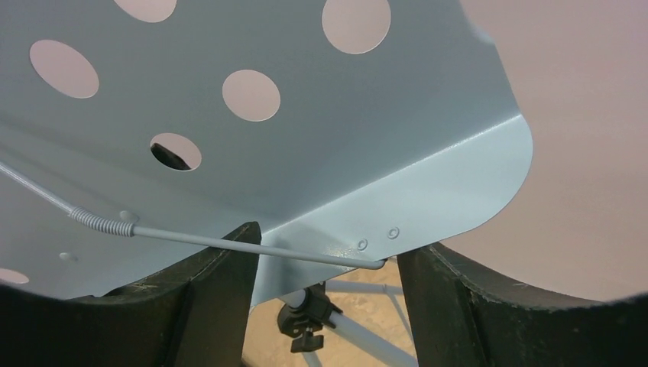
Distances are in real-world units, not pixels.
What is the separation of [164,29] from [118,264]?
0.444 ft

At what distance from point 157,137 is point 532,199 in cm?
34.2

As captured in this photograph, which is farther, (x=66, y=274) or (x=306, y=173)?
(x=66, y=274)

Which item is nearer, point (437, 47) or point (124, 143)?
point (437, 47)

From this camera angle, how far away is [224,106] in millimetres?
119

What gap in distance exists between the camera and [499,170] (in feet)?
0.391

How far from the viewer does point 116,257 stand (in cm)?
17.4

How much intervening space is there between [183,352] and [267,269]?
0.083 meters

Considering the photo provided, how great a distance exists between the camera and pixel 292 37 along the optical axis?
104 mm

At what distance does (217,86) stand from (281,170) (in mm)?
42

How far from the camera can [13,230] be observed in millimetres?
158

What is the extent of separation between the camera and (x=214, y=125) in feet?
0.407

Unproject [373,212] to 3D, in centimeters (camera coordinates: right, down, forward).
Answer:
(1.8, 1.0, 13.7)

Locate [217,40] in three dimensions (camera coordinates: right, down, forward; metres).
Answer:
(-0.036, -0.046, 0.104)

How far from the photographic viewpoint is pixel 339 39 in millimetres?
105

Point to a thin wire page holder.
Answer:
(229,243)

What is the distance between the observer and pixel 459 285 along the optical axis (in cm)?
7.9

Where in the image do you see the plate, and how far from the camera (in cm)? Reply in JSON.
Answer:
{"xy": [306, 153], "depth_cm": 13.3}

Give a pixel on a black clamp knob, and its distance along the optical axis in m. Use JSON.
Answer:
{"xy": [306, 325], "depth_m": 0.293}

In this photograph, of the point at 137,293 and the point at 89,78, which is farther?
the point at 89,78
